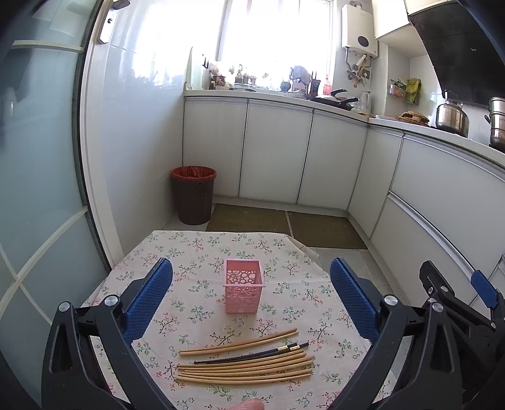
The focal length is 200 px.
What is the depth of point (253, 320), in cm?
36.2
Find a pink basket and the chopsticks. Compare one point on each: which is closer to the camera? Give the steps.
Pink basket: at (243, 290), depth ≈ 33.6 cm
Chopsticks: at (249, 366), depth ≈ 26.0 cm
Depths: 26.0 < 33.6
Answer: chopsticks
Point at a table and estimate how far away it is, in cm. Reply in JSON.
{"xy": [202, 249], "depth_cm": 54.3}
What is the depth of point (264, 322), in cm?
35.8
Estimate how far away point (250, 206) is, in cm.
137.6
